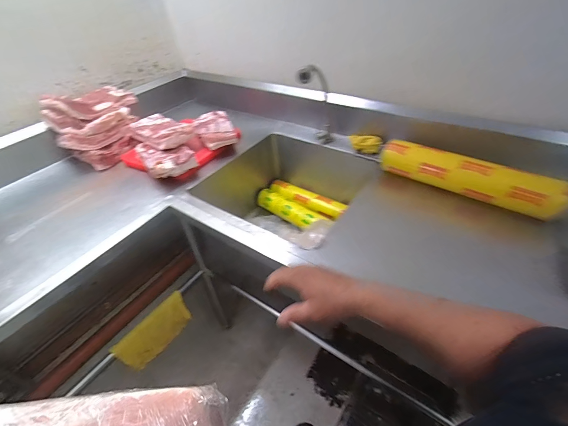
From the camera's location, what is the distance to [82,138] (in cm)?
107.6

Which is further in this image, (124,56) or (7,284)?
(124,56)

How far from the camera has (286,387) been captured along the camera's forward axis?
1274 millimetres

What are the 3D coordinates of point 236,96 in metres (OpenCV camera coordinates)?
(-0.240, -0.587, 1.440)

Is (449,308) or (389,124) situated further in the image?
(389,124)

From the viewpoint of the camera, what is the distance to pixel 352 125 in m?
1.175

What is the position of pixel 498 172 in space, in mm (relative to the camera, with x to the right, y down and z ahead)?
(572, -108, 765)

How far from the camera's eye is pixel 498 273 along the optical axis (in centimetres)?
67.2

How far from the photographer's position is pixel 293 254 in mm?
723

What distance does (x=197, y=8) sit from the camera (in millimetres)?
1268

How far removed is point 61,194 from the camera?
1055 mm

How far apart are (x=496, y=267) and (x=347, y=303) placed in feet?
1.612

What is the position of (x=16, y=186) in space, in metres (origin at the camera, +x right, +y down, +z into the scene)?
(-1.003, -0.101, 1.075)

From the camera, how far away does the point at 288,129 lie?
4.113ft

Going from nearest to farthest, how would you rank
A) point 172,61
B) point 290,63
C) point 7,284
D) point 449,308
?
point 449,308, point 7,284, point 290,63, point 172,61

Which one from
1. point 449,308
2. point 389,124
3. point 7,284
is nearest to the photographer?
point 449,308

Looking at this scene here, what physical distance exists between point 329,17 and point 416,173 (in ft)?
2.092

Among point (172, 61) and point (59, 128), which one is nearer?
point (59, 128)

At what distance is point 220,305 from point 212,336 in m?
0.175

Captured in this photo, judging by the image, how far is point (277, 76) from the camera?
4.201 feet

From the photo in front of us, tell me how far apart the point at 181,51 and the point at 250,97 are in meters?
0.423

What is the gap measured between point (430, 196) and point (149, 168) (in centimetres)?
92.7

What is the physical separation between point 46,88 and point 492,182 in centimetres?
159.4
